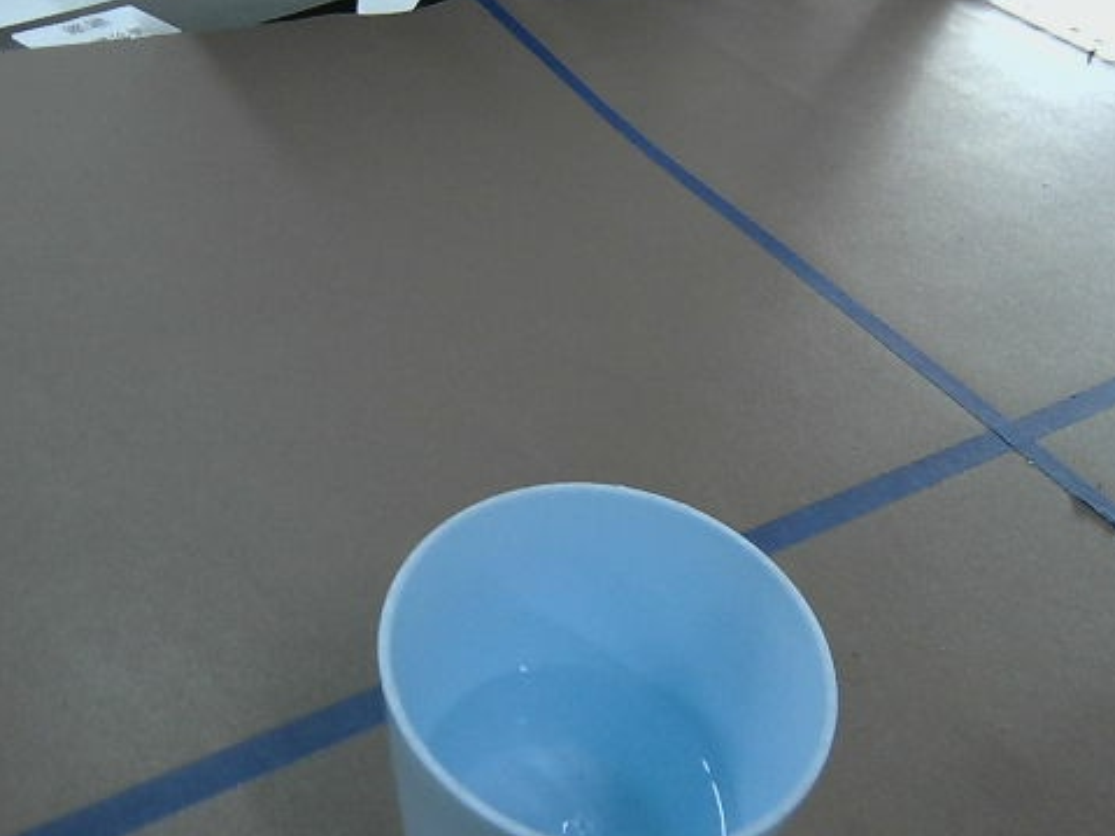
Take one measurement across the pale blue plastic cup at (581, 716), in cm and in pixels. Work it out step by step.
True size ≈ 7.4 cm
Opposite edges: (389, 716), (834, 716)
Size in pixels = 834 − 389 = 445 px
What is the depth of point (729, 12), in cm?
68.2
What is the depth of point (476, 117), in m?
0.524
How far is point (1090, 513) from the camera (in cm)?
35.0
